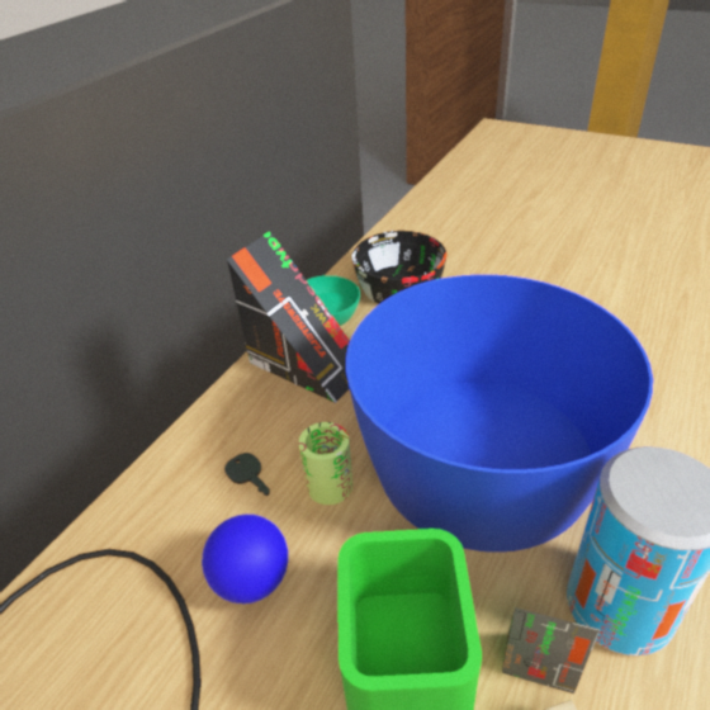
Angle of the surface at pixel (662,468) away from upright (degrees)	90
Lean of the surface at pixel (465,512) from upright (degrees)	10
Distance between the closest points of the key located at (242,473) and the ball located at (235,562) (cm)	4.7
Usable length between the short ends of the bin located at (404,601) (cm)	7.8
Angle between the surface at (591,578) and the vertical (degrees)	0
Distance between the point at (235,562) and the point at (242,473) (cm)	12.1
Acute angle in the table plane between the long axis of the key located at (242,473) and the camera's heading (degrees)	37
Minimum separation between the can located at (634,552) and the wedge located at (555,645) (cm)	1.2
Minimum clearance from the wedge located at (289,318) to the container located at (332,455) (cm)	7.4
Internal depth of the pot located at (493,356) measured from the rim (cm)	10.3
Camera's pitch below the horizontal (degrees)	40
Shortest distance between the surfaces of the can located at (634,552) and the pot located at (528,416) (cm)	0.9
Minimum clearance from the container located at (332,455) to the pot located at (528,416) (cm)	1.0
